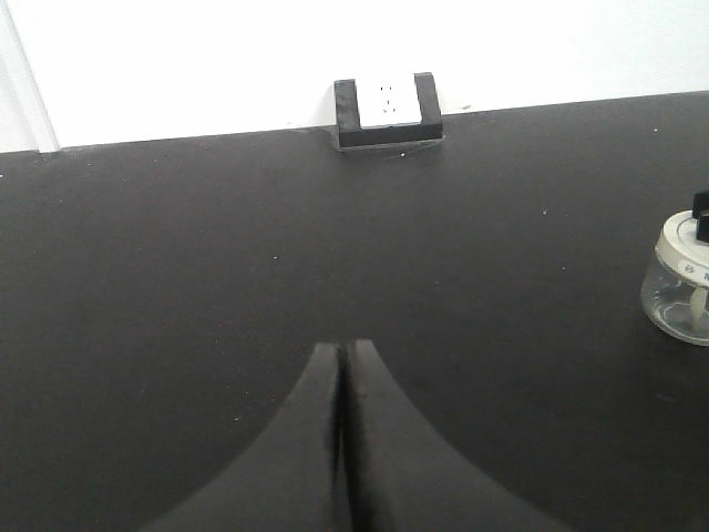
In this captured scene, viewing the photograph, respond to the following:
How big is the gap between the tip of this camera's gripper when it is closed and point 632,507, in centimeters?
28.6

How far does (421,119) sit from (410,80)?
0.225 feet

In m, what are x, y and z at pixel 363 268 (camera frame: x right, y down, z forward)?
(0.021, 0.026, 0.525)

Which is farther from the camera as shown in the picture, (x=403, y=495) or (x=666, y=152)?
(x=666, y=152)

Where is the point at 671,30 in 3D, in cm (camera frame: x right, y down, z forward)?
(47.2, -30.3, 78.8)

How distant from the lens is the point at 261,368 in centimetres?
42.6

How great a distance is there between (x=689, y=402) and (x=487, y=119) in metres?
0.527

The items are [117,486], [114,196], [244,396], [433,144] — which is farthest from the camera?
[433,144]

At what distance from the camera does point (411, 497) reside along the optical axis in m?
0.063

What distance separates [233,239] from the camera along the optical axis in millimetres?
582

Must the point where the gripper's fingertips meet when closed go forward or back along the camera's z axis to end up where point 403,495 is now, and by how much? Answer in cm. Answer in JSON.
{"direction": "back", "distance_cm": 5.7}

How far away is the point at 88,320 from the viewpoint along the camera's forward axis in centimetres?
48.4

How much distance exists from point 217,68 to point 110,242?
31.7cm

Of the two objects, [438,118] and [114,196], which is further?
[438,118]

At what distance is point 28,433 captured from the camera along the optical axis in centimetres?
38.6

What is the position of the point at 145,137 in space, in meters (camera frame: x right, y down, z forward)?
(-0.295, -0.156, 0.823)

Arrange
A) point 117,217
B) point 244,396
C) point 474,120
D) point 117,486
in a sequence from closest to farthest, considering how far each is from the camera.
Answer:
point 117,486, point 244,396, point 117,217, point 474,120

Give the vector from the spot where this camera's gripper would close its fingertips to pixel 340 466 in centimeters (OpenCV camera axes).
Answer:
(-0.1, 2.0, 0.2)

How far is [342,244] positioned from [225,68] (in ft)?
1.209

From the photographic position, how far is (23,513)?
33.5 cm

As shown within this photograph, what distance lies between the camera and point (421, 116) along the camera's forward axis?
762 mm

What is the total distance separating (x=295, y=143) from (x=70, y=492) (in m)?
0.540

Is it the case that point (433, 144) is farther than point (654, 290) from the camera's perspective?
Yes

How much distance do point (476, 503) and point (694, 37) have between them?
3.094ft

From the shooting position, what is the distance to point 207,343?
45.3 centimetres

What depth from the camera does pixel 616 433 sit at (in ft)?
1.175

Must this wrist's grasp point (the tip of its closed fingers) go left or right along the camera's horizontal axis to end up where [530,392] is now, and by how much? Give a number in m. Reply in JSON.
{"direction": "right", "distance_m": 0.133}
